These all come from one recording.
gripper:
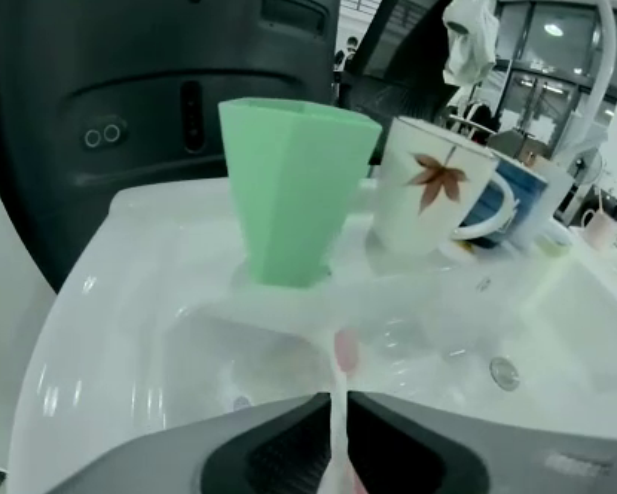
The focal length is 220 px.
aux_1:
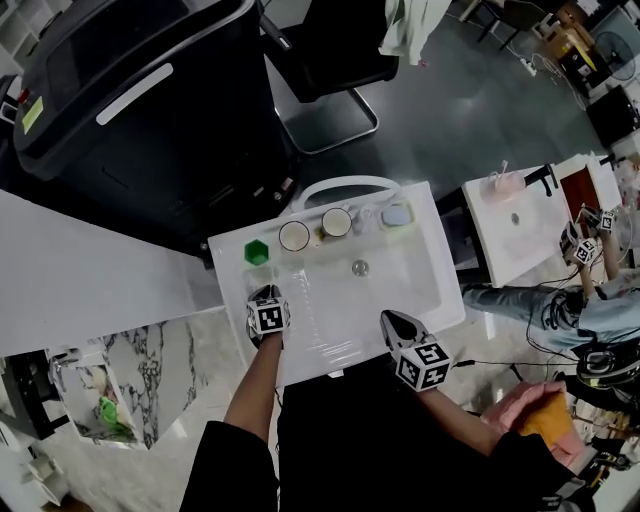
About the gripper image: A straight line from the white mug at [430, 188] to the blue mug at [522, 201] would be 4.9 inches long.
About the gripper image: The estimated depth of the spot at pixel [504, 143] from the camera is 65.4 inches.
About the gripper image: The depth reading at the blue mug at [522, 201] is 6.0 inches.
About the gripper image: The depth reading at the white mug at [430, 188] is 4.9 inches.
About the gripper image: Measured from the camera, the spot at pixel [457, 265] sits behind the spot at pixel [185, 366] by 3.2 inches.
